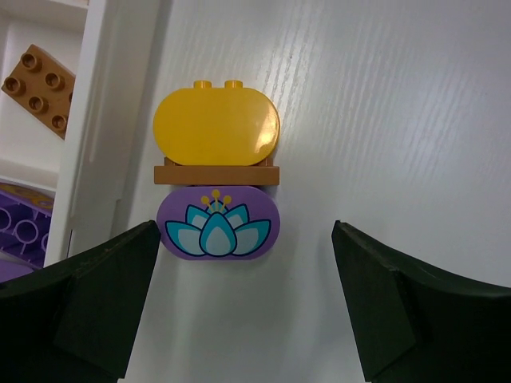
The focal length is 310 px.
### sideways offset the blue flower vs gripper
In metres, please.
0.016 m left

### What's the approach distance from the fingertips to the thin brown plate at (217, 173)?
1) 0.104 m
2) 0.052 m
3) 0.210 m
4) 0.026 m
4

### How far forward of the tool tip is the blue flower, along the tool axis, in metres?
0.008 m

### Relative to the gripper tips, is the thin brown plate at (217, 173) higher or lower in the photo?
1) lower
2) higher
2

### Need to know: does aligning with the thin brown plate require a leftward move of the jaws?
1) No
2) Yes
2

